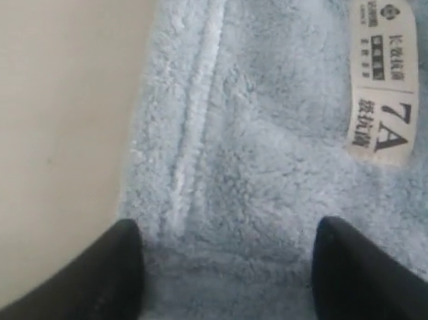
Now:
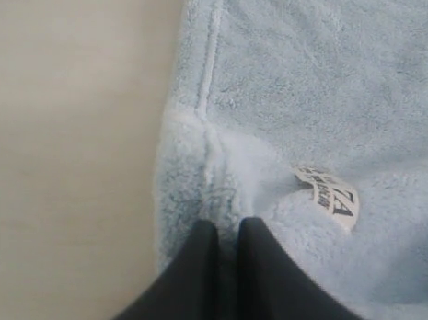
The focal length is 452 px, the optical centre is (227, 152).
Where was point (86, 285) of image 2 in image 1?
out of view
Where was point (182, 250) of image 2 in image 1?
on the gripper
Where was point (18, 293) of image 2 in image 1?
out of view
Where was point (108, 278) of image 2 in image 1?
out of view
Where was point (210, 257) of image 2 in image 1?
on the gripper
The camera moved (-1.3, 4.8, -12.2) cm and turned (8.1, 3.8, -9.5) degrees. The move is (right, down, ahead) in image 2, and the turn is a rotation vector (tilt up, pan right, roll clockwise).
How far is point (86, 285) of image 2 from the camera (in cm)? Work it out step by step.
In image 1: out of view, so can't triangulate
Depth by eye ≈ 20.6 cm
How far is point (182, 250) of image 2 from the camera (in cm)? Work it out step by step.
In image 1: it moves with the camera, so can't triangulate
Depth by eye ≈ 9.6 cm
